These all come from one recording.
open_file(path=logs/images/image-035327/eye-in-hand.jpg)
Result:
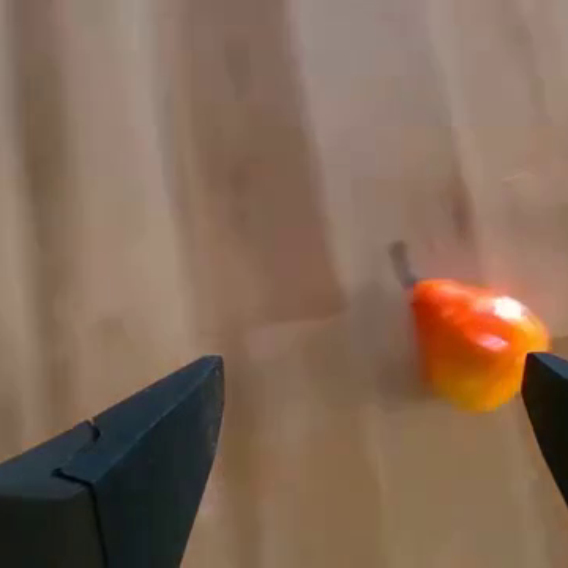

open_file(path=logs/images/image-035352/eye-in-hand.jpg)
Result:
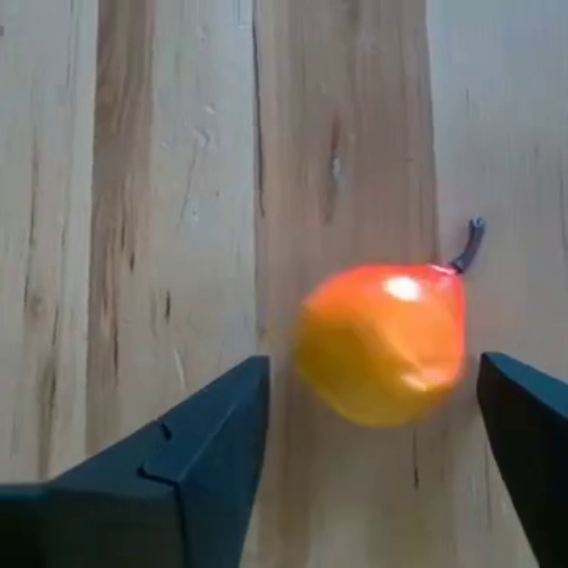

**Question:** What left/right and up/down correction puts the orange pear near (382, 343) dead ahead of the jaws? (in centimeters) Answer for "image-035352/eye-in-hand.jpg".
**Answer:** 0.2 left, then 1.3 up

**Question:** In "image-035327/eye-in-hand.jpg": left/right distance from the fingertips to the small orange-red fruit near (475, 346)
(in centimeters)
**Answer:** 2.3 right

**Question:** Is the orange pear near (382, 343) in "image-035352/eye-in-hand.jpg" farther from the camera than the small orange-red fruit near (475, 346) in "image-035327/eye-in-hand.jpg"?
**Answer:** No.

